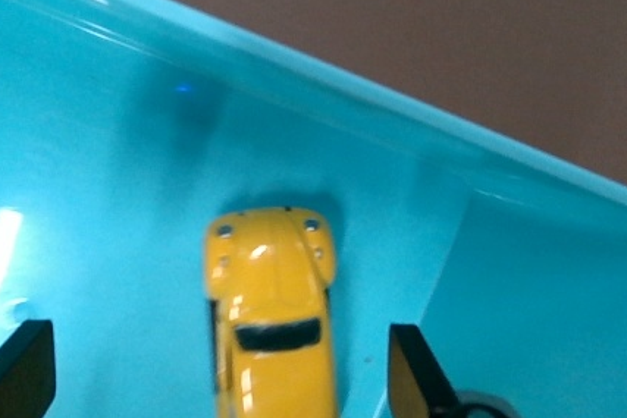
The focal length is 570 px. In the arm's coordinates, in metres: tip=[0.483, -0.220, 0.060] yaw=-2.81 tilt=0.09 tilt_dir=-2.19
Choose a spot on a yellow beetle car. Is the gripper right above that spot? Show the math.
Yellow beetle car: pixel (272, 339)
Going straight down, the gripper lands at: (225, 288)
Error right in the picture ≈ 0.016 m
Error up in the picture ≈ -0.017 m
Picture right, in the arm's axes = (cos(yaw), sin(yaw)) = (cos(-2.81), sin(-2.81)) = (-0.946, -0.326)
Picture up, in the arm's axes = (-sin(yaw), cos(yaw)) = (0.326, -0.946)
Move = error right * picture right + error up * picture up = 0.016 * (-0.946, -0.326) + (-0.017) * (0.326, -0.946) = (-0.021, 0.011) m
New position = tip + move = (0.483, -0.220) + (-0.021, 0.011) = (0.462, -0.209) m
Length of the move = sqrt((-0.021)^2 + 0.011^2) = 0.024 m
Lined up (within 0.02 m)? 0.024 >= 0.02, so no
